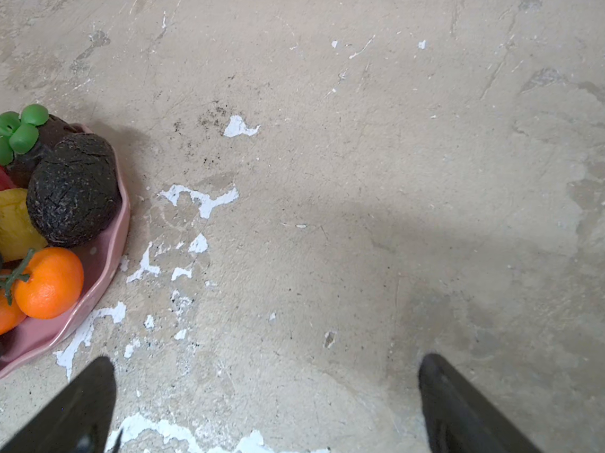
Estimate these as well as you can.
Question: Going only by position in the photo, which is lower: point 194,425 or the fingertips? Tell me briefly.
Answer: Point 194,425 is lower in the photo.

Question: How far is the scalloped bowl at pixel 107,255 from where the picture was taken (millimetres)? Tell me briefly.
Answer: Maybe 253 mm.

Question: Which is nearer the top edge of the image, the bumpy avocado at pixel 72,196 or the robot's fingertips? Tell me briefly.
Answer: The bumpy avocado at pixel 72,196 is closer to the top edge than the robot's fingertips.

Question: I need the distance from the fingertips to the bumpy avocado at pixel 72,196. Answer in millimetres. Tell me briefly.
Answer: Roughly 199 mm.

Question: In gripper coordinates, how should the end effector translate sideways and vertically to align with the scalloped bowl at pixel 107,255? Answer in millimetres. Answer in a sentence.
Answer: Shift 111 mm left and 73 mm down.

